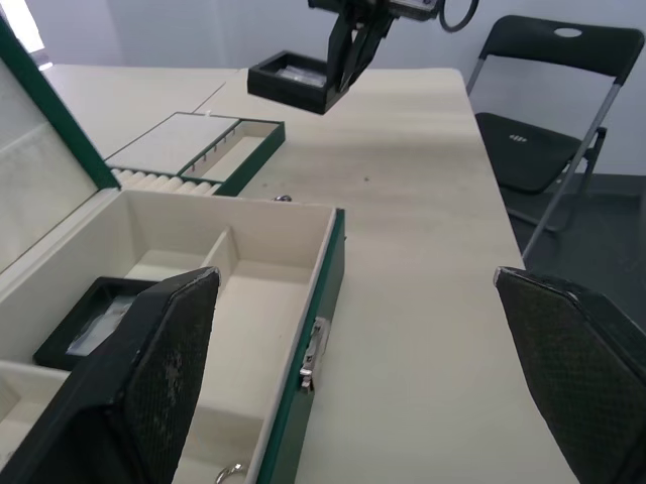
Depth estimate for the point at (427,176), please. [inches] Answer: 15.7
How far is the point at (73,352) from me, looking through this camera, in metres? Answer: 0.232
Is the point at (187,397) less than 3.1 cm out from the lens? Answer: No
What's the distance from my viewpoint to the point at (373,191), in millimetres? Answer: 383
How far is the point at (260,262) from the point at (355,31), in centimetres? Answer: 18.9
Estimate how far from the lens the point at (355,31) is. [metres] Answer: 0.300
